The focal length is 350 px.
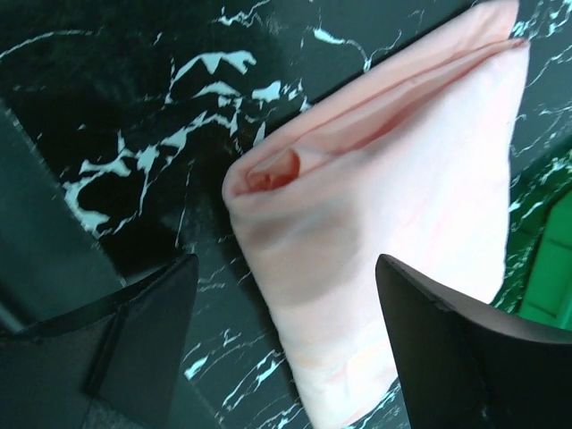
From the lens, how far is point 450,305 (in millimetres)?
91

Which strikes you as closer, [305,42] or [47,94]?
[47,94]

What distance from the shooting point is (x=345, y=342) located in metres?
0.199

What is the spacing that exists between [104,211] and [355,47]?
0.442 feet

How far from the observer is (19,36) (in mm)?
97

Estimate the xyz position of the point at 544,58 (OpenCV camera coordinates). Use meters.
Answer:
(0.216, -0.135, 0.292)

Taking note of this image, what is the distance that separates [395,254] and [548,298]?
46.5 centimetres

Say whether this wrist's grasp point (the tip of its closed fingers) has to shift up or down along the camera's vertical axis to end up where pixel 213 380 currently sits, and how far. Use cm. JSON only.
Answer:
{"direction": "down", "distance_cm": 7.2}

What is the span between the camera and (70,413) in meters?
0.067

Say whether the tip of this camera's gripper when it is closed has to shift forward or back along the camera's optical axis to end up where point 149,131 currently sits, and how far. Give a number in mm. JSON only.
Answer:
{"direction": "back", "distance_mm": 22}

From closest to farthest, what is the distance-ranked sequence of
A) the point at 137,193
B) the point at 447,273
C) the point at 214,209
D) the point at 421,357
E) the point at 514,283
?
the point at 421,357 → the point at 137,193 → the point at 214,209 → the point at 447,273 → the point at 514,283

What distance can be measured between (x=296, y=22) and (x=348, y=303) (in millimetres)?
133

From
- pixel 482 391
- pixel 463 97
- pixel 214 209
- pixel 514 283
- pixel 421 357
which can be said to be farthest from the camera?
pixel 514 283

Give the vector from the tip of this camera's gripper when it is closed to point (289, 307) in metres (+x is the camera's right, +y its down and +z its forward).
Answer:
(0.002, 0.023, 0.016)

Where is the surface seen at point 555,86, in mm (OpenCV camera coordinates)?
(252, -125, 328)

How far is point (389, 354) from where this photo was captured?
247mm

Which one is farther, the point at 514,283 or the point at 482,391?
the point at 514,283

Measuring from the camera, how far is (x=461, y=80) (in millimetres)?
187

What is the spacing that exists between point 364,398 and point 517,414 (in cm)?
21.0

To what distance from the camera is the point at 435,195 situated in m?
0.203

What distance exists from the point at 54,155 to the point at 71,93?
0.021 m

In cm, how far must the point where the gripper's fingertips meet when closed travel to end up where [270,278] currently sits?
1.1

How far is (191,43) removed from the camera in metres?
0.124

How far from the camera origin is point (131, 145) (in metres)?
0.125

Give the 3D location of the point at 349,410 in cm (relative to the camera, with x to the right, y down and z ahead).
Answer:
(4.2, 13.6, 24.6)

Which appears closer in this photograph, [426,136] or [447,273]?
[426,136]
